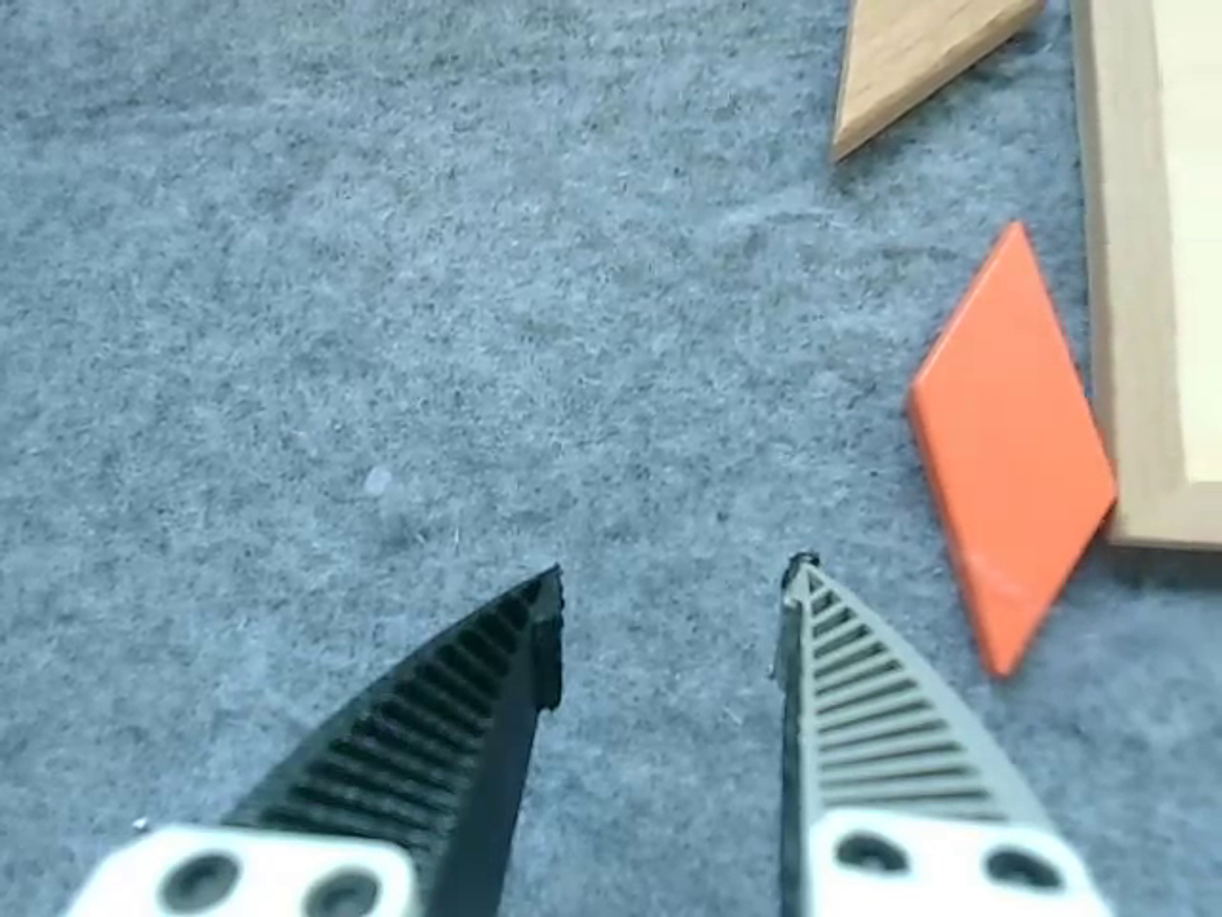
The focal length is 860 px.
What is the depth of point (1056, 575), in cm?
12.9
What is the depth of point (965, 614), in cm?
13.9
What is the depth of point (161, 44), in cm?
19.2
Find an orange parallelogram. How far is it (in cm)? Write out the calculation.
Pixel: (1009, 449)
Edge pixels: (928, 473), (1095, 423)
Span in the image = sqrt((1095 - 928)^2 + (473 - 423)^2) = 174 px
True span ≈ 2.6 cm
Depth = focal length * true span / span in the image = 860 * 2.6 / 174 = 12.9 cm
